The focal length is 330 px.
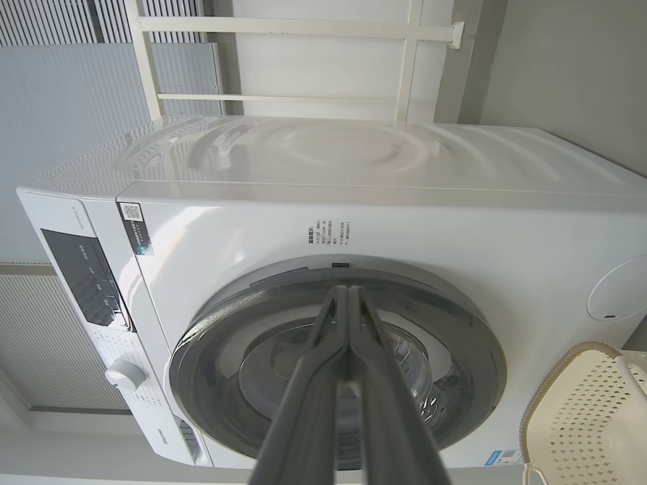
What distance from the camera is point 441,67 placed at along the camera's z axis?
96.9 centimetres

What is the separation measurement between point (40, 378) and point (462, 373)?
2.220m

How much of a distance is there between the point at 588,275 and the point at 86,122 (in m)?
1.381

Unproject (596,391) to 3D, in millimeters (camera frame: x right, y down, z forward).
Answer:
(373, 205, 422)

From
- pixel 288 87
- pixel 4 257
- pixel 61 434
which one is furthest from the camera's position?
pixel 61 434

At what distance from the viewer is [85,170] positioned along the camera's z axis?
1.303 ft

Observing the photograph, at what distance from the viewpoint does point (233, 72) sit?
3.258 ft

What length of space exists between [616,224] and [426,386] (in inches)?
11.71

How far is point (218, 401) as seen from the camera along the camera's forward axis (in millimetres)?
465

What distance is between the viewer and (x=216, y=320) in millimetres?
369

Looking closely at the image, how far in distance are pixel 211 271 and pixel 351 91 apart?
0.820 meters

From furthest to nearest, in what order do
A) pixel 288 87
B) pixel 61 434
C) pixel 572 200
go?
pixel 61 434, pixel 288 87, pixel 572 200

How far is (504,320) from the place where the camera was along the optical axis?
40.1 cm

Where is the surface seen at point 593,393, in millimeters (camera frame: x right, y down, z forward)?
(371, 208, 424)

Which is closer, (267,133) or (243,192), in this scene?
(243,192)

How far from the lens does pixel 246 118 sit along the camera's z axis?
63.5cm

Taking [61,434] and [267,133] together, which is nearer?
[267,133]

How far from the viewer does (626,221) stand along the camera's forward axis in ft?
1.057

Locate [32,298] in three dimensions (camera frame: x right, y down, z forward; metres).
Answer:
(-1.282, 0.246, 1.476)

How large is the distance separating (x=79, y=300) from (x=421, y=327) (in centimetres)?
42.6

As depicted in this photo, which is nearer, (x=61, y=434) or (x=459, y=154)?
(x=459, y=154)

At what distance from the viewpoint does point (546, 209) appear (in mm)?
324

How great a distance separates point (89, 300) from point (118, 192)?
0.546 ft
